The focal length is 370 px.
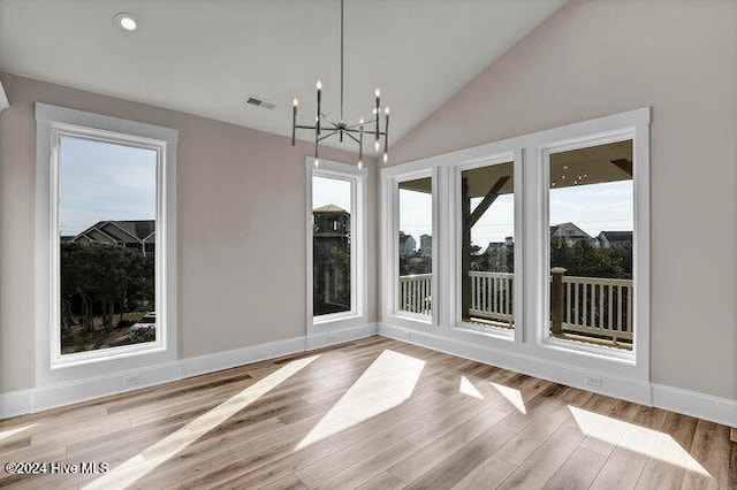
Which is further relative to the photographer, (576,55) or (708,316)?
(576,55)

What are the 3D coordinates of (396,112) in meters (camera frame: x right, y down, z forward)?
(0.35, -1.65, 4.59)

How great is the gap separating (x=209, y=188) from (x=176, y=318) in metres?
1.39

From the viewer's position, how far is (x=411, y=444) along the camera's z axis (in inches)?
99.7

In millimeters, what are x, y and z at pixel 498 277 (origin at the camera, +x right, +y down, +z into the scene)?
(1538, 390, 4395)

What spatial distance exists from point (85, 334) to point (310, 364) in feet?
7.10

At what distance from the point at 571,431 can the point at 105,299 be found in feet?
13.6

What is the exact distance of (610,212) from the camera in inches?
138

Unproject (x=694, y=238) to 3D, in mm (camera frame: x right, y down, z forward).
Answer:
(2578, -50, 2924)

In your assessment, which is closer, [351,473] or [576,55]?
[351,473]

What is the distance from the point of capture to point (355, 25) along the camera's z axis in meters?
3.28

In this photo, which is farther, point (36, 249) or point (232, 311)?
point (232, 311)

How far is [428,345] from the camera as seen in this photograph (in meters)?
4.84

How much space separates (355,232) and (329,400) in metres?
2.73

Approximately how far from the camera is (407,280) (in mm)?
5457

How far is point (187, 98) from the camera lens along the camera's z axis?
11.9 feet

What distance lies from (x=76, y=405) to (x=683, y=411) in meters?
4.98

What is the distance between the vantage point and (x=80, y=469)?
2271 mm

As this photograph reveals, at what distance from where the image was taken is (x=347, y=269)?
5.42 metres

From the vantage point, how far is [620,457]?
7.76 ft

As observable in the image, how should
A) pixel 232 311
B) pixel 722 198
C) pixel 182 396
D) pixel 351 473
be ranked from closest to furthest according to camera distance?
pixel 351 473 → pixel 722 198 → pixel 182 396 → pixel 232 311

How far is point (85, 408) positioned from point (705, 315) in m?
5.05

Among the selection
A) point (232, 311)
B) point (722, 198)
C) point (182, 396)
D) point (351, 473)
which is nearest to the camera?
point (351, 473)
